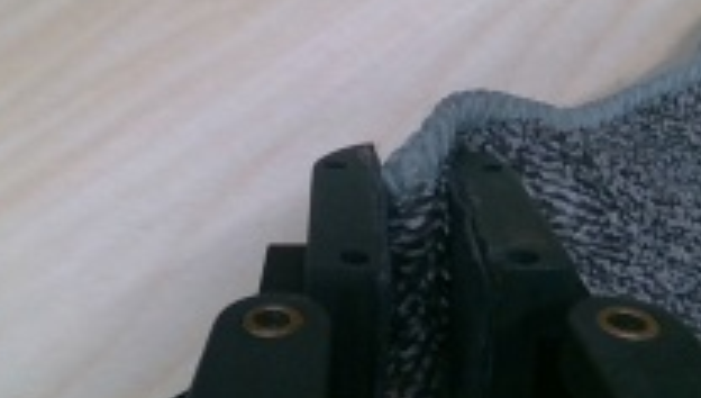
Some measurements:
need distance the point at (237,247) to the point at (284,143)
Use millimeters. 29
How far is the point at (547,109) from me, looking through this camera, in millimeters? 177
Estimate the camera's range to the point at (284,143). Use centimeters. 18.6
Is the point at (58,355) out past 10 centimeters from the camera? Yes
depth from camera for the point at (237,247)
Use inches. 7.0
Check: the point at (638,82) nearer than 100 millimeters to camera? No
